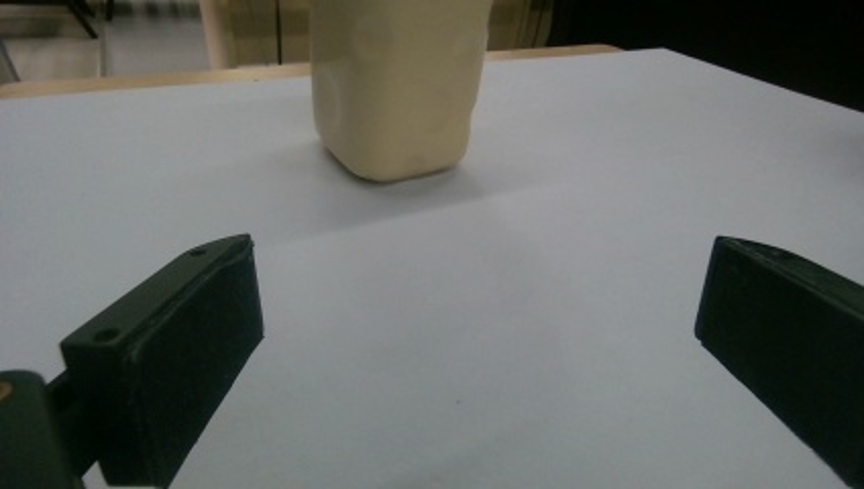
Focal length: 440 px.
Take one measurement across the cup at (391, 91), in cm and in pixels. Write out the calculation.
Actual size ≈ 10.0 cm
Opposite edges: (312, 91), (477, 91)
Apparent size = 477 - 312 = 165 px
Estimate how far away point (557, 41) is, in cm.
154.8
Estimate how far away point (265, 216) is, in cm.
23.6
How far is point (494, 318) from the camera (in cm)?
19.6
